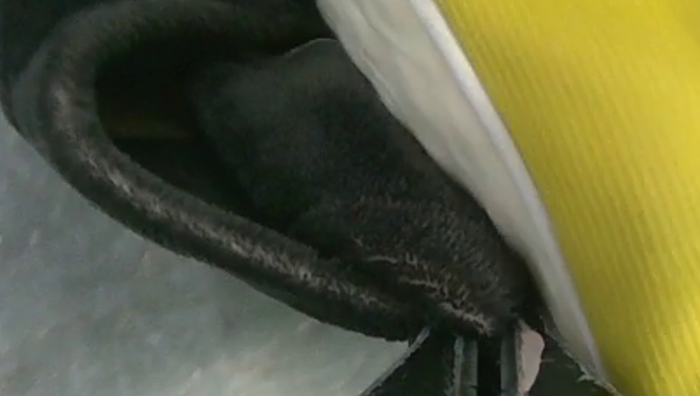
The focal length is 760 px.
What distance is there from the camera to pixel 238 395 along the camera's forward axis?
0.391m

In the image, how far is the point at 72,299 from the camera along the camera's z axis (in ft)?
1.160

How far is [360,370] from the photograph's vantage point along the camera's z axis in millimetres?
418

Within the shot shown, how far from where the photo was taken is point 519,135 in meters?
0.117

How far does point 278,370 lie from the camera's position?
398 millimetres

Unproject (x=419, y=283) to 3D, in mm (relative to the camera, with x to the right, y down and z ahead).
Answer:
(12, 14, 121)

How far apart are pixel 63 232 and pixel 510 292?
0.888ft

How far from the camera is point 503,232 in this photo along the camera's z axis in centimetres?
12.4

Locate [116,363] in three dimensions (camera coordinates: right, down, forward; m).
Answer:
(-0.102, 0.075, 0.366)

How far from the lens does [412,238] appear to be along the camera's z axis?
0.413ft

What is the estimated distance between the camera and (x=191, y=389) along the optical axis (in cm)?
38.2

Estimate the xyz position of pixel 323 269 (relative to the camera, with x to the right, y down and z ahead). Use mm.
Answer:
(-4, 12, 130)

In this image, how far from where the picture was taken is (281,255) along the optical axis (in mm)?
133
